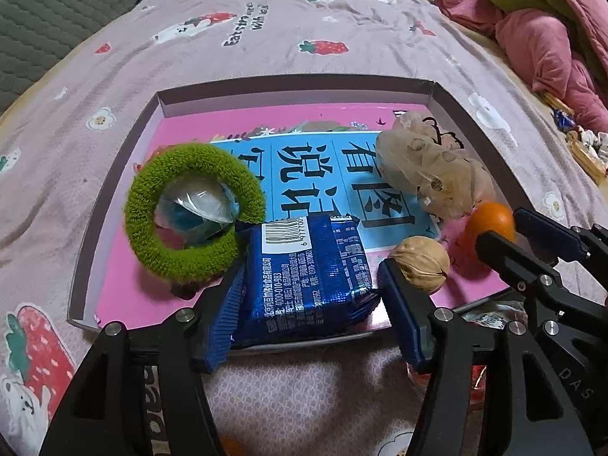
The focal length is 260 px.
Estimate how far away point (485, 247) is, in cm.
12.0
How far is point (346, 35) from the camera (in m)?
0.392
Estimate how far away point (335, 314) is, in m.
0.099
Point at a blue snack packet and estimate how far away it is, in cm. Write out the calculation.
Location: (308, 286)
Edge pixels: (243, 287), (369, 267)
Size in the image = √((369 − 243)² + (287 − 267)²) = 128 px
True size ≈ 5.3 cm
Depth = focal length × true size ÷ size in the image = 260 × 5.3 ÷ 128 = 10.8 cm
